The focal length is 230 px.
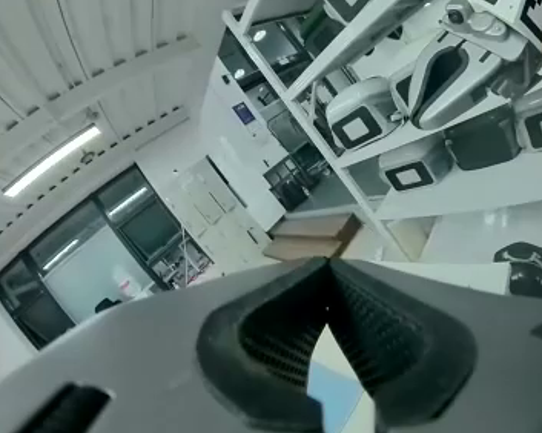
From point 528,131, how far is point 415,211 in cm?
59.9

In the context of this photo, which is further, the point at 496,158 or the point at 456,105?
the point at 496,158

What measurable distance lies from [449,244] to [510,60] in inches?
54.36

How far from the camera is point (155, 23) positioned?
1.64 metres

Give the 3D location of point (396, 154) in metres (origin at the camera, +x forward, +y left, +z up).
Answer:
(0.978, -0.603, 0.280)

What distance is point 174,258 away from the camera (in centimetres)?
415.5

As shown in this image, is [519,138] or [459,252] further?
[459,252]

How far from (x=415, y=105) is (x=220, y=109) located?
4505mm

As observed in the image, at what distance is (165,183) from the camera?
3.47m

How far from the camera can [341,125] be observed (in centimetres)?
92.0

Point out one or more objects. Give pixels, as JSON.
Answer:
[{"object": "notebook", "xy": [333, 383]}]

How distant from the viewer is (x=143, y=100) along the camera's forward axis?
2.83m

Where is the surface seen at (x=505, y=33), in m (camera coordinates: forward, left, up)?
(0.089, -0.196, 0.145)

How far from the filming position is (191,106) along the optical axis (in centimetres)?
368.0

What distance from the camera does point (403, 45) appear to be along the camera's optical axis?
0.90 m

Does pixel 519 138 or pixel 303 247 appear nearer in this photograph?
pixel 519 138

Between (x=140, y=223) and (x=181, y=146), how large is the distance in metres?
1.48

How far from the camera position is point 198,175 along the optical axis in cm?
361.1
